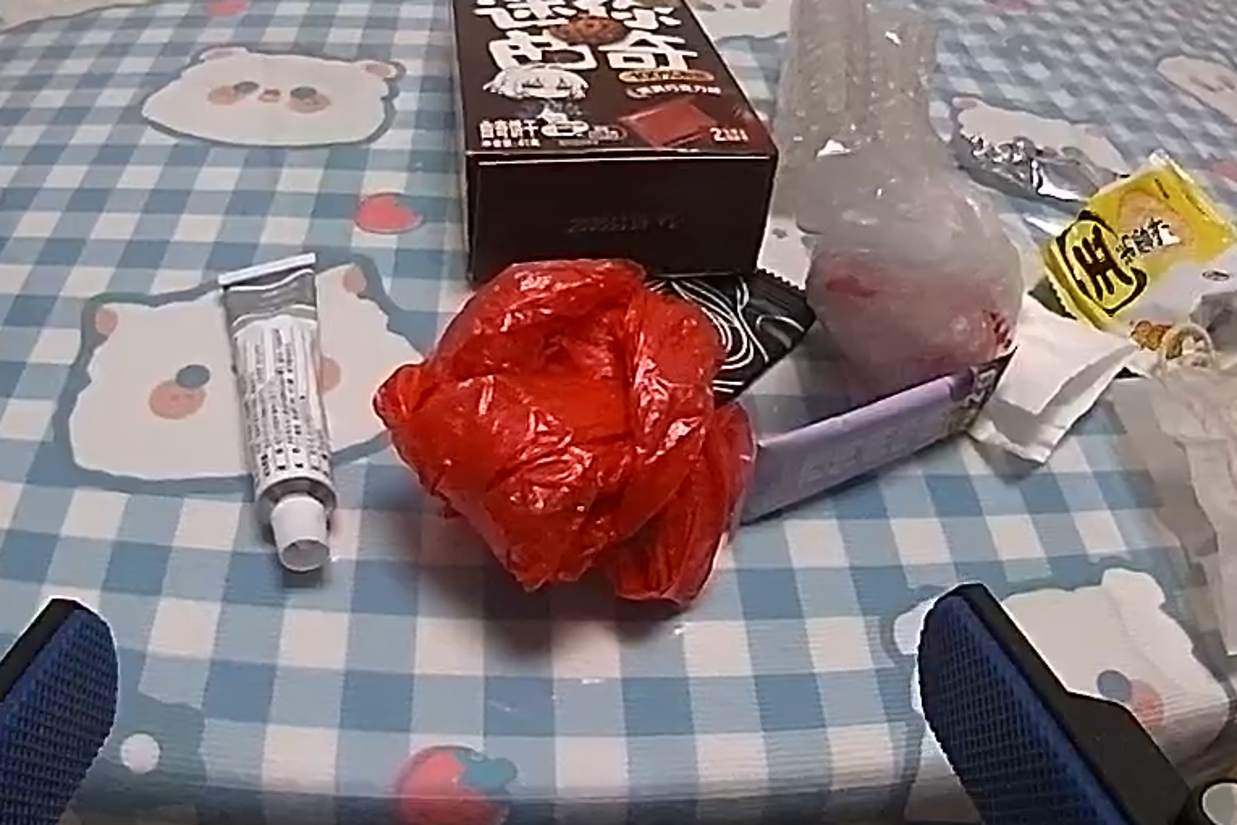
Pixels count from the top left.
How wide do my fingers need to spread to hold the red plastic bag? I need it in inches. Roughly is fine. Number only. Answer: 3
